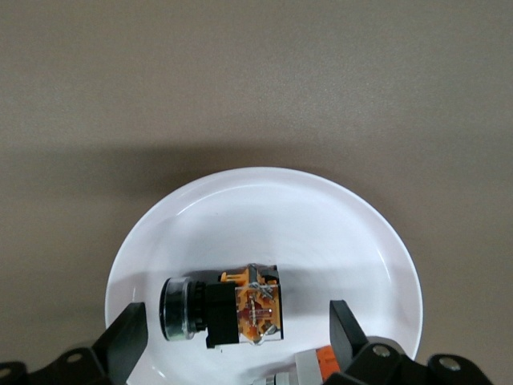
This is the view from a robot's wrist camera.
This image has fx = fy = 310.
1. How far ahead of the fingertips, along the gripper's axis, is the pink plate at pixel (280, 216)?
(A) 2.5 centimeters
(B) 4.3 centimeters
(A) 2.5 centimeters
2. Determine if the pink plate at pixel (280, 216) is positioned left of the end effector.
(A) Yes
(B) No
(B) No
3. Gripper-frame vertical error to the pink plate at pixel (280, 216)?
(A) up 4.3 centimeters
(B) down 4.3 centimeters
(A) up 4.3 centimeters
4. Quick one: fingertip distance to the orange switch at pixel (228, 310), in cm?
0.6 centimeters
